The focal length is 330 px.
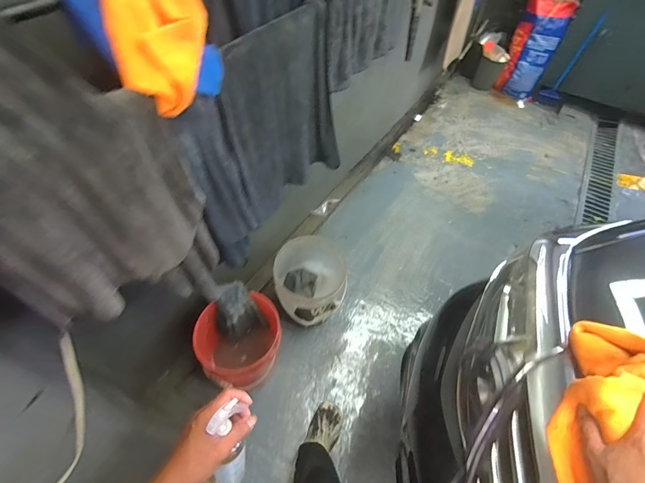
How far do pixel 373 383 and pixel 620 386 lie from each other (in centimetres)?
127.1

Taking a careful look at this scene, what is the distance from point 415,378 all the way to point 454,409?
0.184 m

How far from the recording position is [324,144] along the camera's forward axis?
112.0 centimetres

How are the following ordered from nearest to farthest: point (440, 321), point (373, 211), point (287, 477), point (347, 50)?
point (440, 321), point (347, 50), point (287, 477), point (373, 211)

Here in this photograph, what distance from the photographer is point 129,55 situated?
492mm

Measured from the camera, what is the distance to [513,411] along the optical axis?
0.526 m

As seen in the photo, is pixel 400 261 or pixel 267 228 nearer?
pixel 267 228

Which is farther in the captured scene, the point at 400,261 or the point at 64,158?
the point at 400,261

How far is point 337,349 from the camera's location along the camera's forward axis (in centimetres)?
166.3

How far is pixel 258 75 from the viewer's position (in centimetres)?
71.8

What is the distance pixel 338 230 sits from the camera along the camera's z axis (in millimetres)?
2099

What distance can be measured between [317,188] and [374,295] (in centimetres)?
74.8

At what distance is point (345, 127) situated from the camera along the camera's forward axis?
1.826 meters

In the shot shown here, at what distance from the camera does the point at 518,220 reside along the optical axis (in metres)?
2.210

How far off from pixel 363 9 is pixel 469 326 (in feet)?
2.983

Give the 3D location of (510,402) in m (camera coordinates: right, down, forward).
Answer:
(0.312, 0.266, 0.535)

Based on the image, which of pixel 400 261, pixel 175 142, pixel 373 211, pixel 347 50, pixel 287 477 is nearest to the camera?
pixel 175 142

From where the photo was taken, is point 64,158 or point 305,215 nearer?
point 64,158

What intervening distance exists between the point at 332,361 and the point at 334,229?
81.3 centimetres

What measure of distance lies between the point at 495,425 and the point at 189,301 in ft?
3.437

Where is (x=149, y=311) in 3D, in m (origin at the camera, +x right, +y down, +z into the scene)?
(-0.570, 0.230, 1.116)

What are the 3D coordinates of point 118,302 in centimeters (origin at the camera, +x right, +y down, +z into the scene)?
(-39.2, 11.7, 65.1)

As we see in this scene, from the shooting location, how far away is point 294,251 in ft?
5.392
